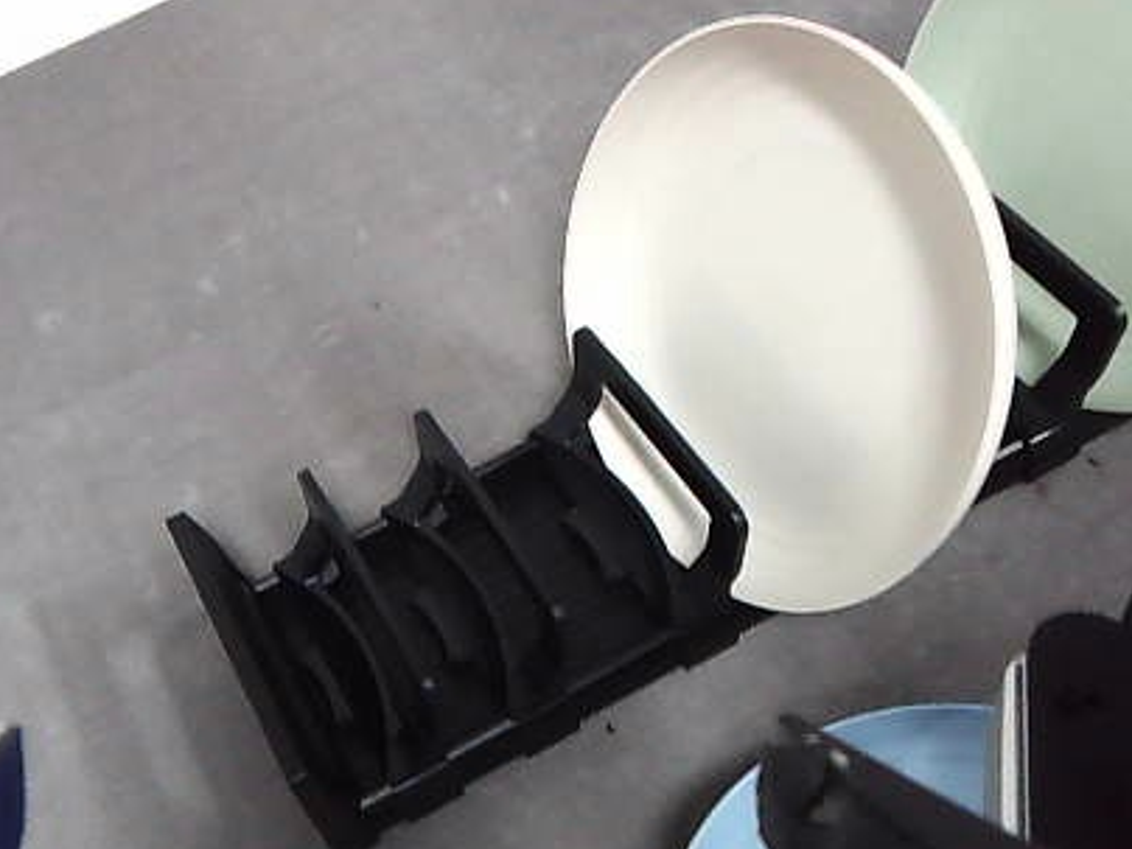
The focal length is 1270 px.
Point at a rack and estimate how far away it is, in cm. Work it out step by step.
Position in the image: (396, 645)
Opposite edges: (247, 694), (706, 465)
Size in pixels = sqrt((706 - 247)^2 + (694 - 465)^2) = 513 px
True size: about 17.5 cm
Distance from the camera = focal length * true size / size in pixels = 1270 * 17.5 / 513 = 43.3 cm
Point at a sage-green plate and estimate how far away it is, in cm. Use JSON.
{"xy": [1094, 49], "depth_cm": 48.1}
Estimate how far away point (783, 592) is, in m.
0.449
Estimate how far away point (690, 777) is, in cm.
46.1
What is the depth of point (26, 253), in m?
0.669
